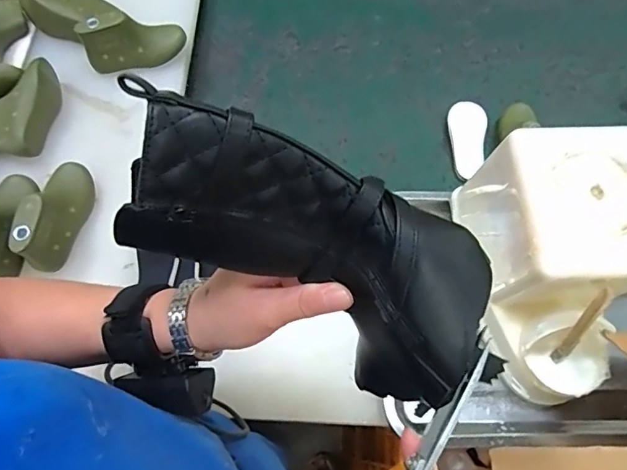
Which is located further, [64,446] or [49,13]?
[49,13]

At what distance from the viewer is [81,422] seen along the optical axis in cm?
20.9

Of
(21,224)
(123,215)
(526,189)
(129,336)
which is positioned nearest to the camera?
(123,215)

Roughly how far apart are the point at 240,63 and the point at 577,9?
0.591 meters

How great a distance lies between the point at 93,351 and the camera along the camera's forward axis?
0.321 m

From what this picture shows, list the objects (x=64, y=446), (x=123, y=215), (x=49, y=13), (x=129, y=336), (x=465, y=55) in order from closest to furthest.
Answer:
(x=64, y=446)
(x=123, y=215)
(x=129, y=336)
(x=49, y=13)
(x=465, y=55)

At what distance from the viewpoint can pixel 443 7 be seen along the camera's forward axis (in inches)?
32.47

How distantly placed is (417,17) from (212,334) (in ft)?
2.337

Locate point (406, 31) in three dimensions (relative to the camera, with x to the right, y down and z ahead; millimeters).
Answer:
(150, -334, 791)

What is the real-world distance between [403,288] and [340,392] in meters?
0.333

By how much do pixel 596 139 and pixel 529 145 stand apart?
6.4 cm

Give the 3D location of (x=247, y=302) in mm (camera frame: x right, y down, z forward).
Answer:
(-38, 38, 274)

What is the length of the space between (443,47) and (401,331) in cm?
67.5

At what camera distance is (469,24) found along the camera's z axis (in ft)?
2.662

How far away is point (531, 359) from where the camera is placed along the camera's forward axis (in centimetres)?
50.1

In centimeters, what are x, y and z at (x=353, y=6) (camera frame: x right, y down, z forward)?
(6.7, -39.1, 81.9)

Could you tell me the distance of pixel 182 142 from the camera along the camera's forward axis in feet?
0.655

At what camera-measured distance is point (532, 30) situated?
2.681 feet

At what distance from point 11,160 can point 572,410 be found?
28.48 inches

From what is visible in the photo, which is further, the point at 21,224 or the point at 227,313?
the point at 21,224

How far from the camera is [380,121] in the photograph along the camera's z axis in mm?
744

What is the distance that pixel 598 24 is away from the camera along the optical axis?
833 mm

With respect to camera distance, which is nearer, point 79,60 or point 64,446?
point 64,446
